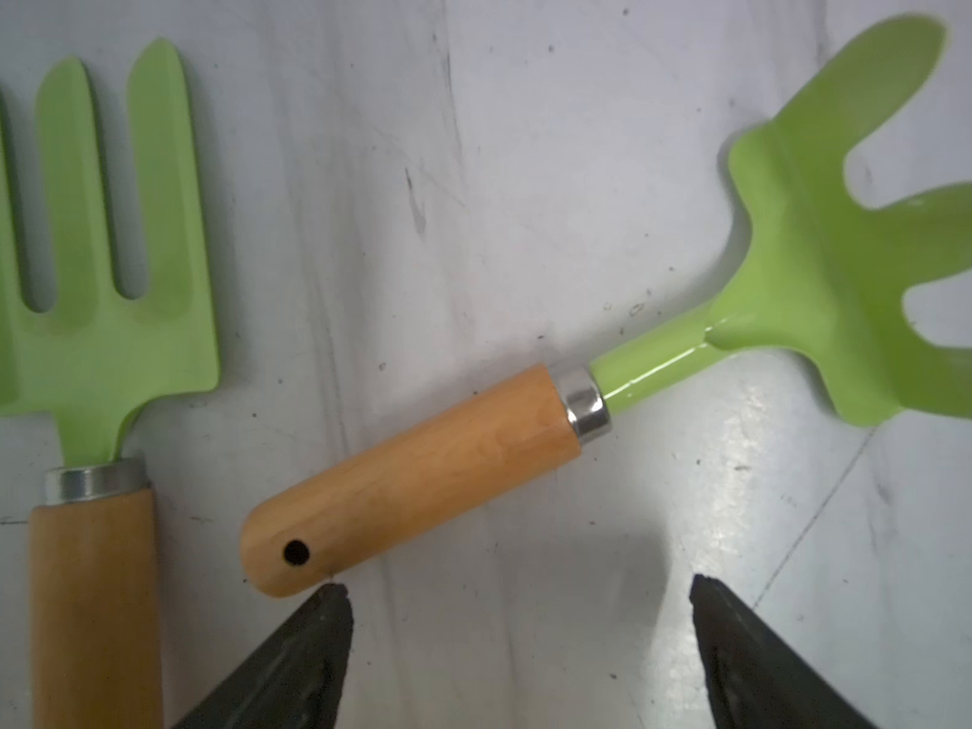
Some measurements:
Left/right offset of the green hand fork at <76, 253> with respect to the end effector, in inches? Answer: Looks like 4.2in to the left.
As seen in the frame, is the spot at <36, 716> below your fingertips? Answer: Yes.
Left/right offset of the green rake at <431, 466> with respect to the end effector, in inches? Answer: Looks like 0.6in to the left.
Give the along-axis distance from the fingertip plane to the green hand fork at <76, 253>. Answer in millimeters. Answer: It's 39mm.
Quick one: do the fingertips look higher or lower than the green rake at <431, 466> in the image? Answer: The fingertips are lower in the image.
